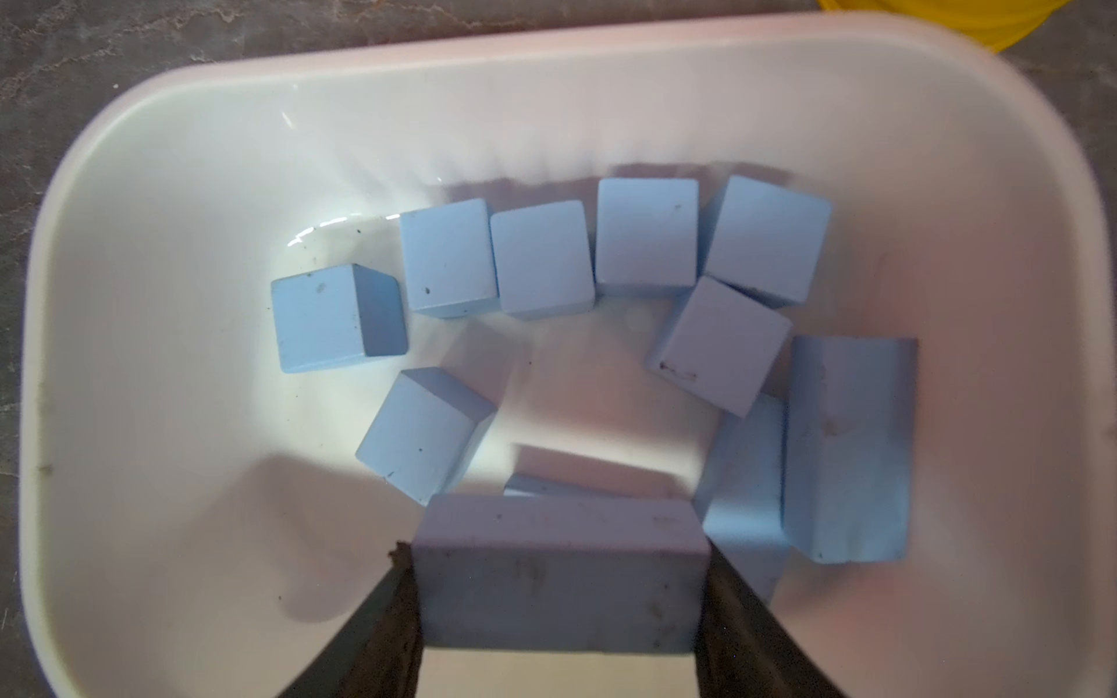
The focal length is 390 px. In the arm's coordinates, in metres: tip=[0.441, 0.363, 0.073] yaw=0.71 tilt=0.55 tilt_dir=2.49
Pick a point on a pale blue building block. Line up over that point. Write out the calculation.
Pale blue building block: at (559, 604)
Going straight down, the gripper lands at: (554, 565)
Error right in the picture ≈ 0.003 m
Error up in the picture ≈ 0.001 m
Picture right, in the arm's axes = (cos(yaw), sin(yaw)) = (cos(0.71), sin(0.71)) = (0.758, 0.652)
Picture up, in the arm's axes = (-sin(yaw), cos(yaw)) = (-0.652, 0.758)
Move = error right * picture right + error up * picture up = 0.003 * (0.758, 0.652) + 0.001 * (-0.652, 0.758) = (0.002, 0.003) m
New position = tip + move = (0.441, 0.363) + (0.002, 0.003) = (0.443, 0.366) m
Length of the move = sqrt(0.002^2 + 0.003^2) = 0.004 m
Lined up before moving (within 0.02 m)? 0.004 < 0.02, so yes
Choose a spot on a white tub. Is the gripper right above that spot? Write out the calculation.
White tub: at (182, 182)
Going straight down, the gripper lands at: (554, 565)
Error right in the picture ≈ -0.114 m
Error up in the picture ≈ 0.095 m
Picture right, in the arm's axes = (cos(yaw), sin(yaw)) = (cos(0.71), sin(0.71)) = (0.758, 0.652)
Picture up, in the arm's axes = (-sin(yaw), cos(yaw)) = (-0.652, 0.758)
Move = error right * picture right + error up * picture up = -0.114 * (0.758, 0.652) + 0.095 * (-0.652, 0.758) = (-0.148, -0.002) m
New position = tip + move = (0.441, 0.363) + (-0.148, -0.002) = (0.293, 0.361) m
Length of the move = sqrt((-0.148)^2 + (-0.002)^2) = 0.148 m
Lined up (within 0.02 m)? 0.148 >= 0.02, so no
